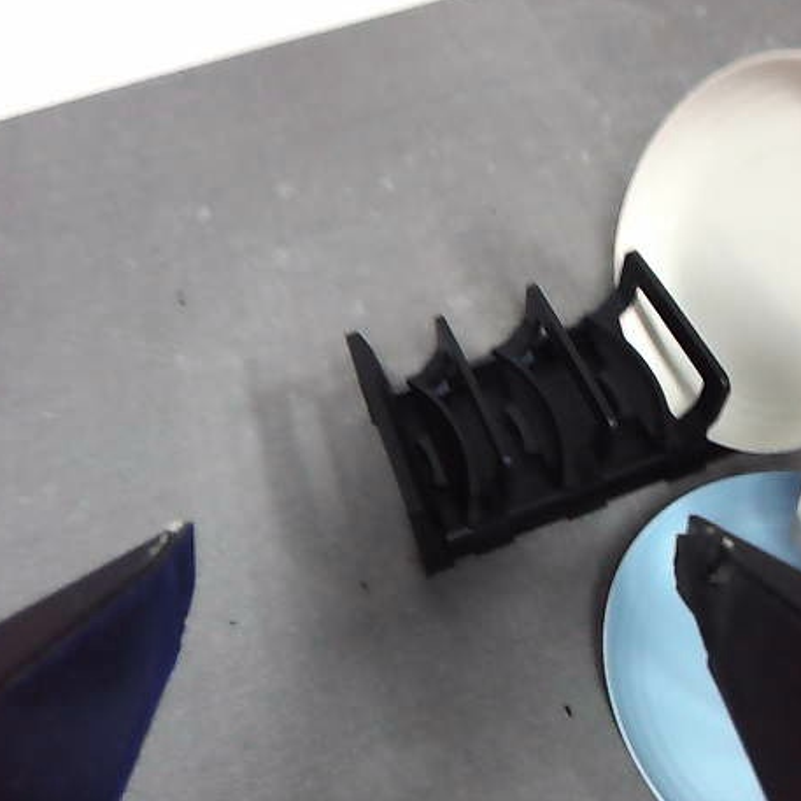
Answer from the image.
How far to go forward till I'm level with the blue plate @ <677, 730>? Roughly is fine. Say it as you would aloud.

Nineteen centimetres.

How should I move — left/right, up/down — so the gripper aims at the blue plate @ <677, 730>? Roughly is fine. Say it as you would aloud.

Right eleven centimetres, down twenty-two centimetres.

